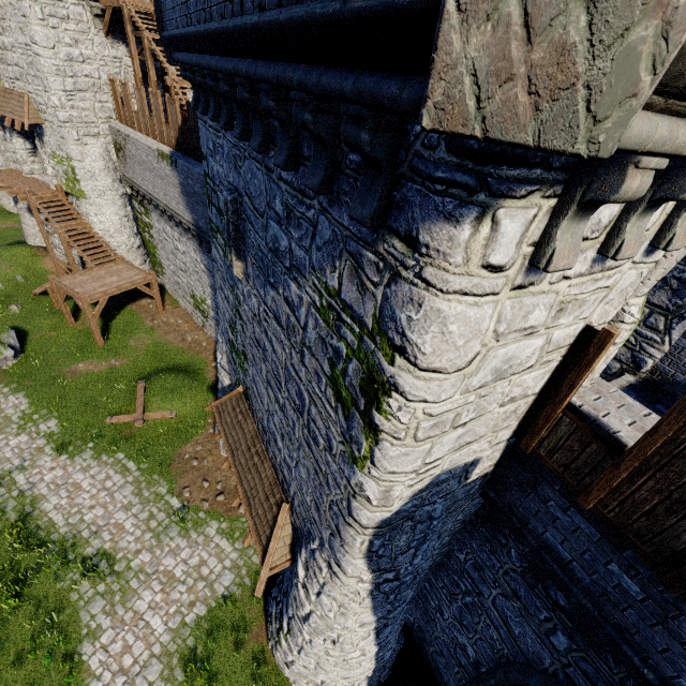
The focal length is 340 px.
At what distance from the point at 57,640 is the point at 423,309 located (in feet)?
47.4

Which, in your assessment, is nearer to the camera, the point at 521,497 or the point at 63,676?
the point at 521,497

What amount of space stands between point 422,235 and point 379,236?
1.85ft

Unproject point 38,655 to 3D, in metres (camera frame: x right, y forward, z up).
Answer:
(-8.73, 9.82, -8.95)

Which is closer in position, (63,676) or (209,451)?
(63,676)

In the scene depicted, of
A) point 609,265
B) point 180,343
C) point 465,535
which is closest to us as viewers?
point 609,265

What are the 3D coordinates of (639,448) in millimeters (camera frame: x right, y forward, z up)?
(3304, 3824, -1177)

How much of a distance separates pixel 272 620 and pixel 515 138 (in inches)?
507

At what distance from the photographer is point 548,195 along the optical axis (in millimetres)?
2367

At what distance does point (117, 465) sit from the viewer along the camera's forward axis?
14570 millimetres

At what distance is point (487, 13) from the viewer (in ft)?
4.40

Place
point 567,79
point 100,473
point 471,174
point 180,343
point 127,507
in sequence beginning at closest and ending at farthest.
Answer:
point 567,79 < point 471,174 < point 127,507 < point 100,473 < point 180,343

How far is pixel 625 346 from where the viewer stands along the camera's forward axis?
7086 mm

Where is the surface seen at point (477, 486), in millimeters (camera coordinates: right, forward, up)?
(2444, 6230, -2599)

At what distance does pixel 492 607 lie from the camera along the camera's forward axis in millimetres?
7621

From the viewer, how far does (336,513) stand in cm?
562

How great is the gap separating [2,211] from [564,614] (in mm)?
46845

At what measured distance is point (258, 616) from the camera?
1114 centimetres

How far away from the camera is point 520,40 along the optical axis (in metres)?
1.37

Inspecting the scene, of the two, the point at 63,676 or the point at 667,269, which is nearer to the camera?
the point at 667,269

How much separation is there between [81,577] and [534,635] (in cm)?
1317

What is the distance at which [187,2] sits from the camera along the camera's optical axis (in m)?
5.52

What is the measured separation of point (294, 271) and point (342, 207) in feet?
5.74
